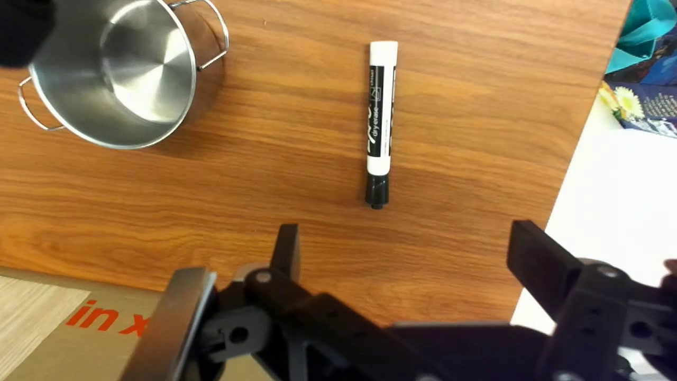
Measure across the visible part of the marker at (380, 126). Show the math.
Physical size: about 12.2 cm
Edges: (377, 209), (384, 41)
Apparent size = sqrt((384 - 377)^2 + (209 - 41)^2) = 168 px
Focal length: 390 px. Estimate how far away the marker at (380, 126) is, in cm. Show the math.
Depth = focal length * physical size / apparent size = 390 * 12.2 / 168 = 28.3 cm
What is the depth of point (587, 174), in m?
0.837
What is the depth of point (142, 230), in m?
0.334
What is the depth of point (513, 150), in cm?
29.9
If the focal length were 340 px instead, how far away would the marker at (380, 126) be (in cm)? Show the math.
Depth = focal length * physical size / apparent size = 340 * 12.2 / 168 = 24.7 cm
